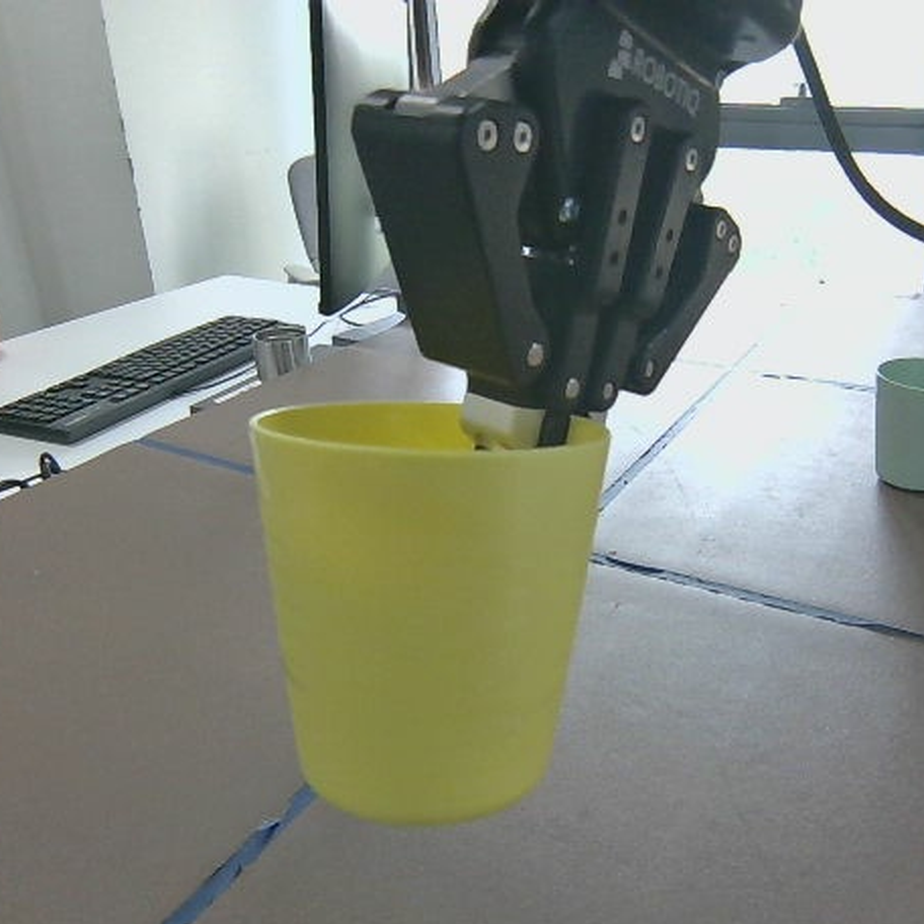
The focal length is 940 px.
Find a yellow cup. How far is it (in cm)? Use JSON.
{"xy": [428, 558], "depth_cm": 22.7}
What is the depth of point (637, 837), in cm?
40.0
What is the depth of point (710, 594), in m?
0.568
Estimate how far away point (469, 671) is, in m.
0.241
